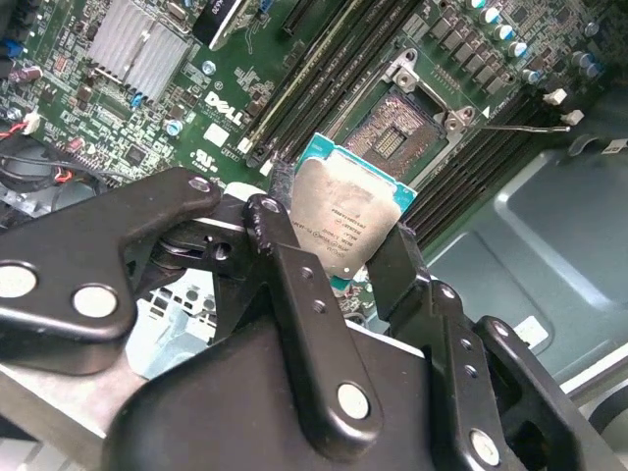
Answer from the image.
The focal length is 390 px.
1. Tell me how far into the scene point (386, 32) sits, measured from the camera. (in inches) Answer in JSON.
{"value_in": 9.1}
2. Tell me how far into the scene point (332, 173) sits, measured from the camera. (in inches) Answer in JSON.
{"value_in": 5.4}
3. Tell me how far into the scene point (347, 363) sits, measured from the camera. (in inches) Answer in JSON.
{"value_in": 2.7}
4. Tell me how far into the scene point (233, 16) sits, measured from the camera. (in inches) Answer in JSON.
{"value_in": 6.5}
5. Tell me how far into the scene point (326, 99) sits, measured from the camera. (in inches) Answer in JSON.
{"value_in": 9.9}
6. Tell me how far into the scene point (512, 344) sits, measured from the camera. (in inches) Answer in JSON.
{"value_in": 4.2}
